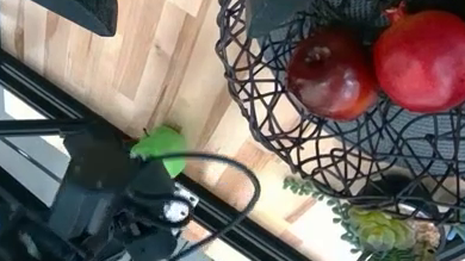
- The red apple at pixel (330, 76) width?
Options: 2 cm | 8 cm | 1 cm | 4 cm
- 8 cm
